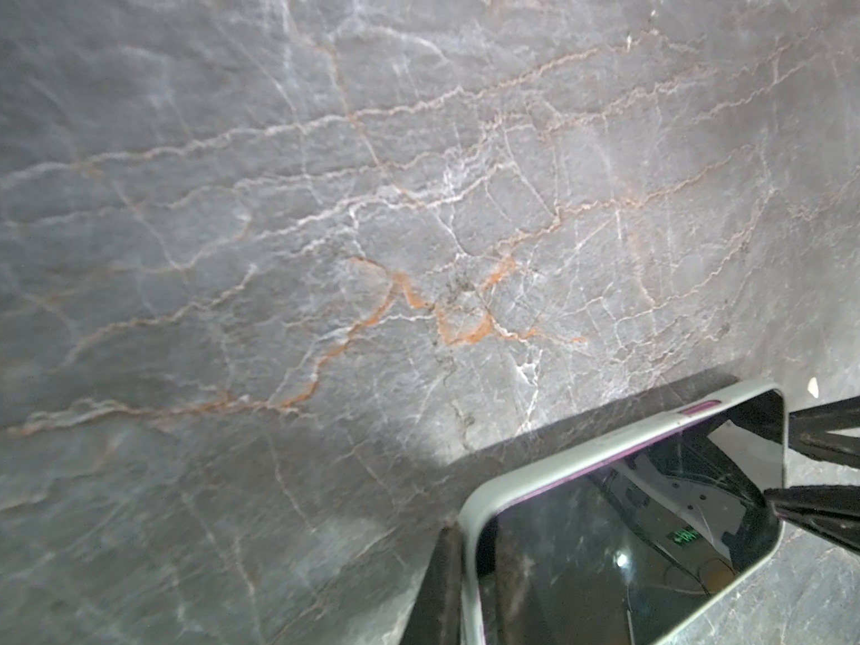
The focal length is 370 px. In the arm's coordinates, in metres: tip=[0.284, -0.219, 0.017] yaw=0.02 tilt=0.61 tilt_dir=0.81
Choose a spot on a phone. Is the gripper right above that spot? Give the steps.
Phone: pixel (618, 533)
Spot straight below the gripper: (476, 546)
Error right in the picture: about 0.051 m
Error up in the picture: about -0.011 m, ignoring height (the point only appears above the landing spot because of the viewpoint)
Picture right, in the arm's axes = (cos(yaw), sin(yaw)) = (cos(0.02), sin(0.02)) = (1.000, 0.020)
Picture up, in the arm's axes = (-sin(yaw), cos(yaw)) = (-0.020, 1.000)
Move = error right * picture right + error up * picture up = 0.051 * (1.000, 0.020) + (-0.011) * (-0.020, 1.000) = (0.051, -0.010) m
Target = tip + move = (0.284, -0.219) + (0.051, -0.010) = (0.335, -0.229) m
Distance to move = sqrt(0.051^2 + (-0.010)^2) = 0.052 m
Lined up (within 0.02 m)? 0.052 >= 0.02, so no
